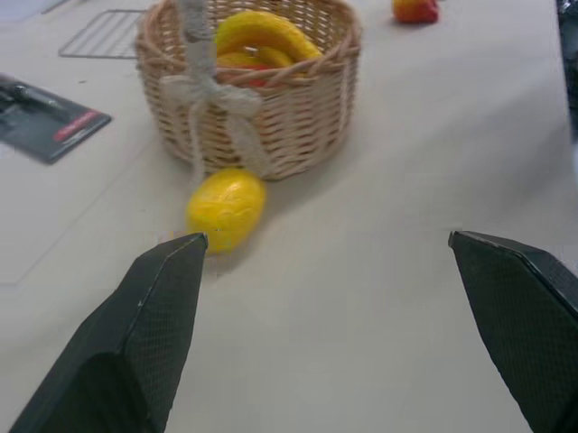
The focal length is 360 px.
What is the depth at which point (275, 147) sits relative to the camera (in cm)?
28.2

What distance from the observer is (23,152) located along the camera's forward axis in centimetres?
37.7

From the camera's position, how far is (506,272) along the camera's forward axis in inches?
3.04

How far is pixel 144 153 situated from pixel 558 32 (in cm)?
56.4

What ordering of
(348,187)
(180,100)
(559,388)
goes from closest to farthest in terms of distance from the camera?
(559,388), (180,100), (348,187)

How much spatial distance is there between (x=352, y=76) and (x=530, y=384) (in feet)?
0.856

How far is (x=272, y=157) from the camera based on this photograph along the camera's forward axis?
0.289 metres

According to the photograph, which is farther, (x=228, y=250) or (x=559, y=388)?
(x=228, y=250)

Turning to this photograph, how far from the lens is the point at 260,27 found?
31.9cm

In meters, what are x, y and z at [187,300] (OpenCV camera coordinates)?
(-0.024, 0.020, 0.084)

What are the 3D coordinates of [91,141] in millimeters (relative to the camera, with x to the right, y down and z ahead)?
(-215, -84, 385)

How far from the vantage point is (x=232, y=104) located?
0.234 m

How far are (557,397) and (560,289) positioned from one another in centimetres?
1.9

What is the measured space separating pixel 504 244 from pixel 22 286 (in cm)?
32.6

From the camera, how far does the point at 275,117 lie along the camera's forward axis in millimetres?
262

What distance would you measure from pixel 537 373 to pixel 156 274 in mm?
76

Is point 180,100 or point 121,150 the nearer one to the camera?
point 180,100

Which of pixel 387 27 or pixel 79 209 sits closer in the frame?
pixel 79 209

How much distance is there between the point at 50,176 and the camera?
1.161ft

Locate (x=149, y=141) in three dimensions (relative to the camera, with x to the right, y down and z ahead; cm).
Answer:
(-14.9, -8.2, 37.8)

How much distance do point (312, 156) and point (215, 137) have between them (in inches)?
3.28

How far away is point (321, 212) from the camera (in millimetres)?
305

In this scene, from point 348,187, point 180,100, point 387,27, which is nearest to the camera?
point 180,100
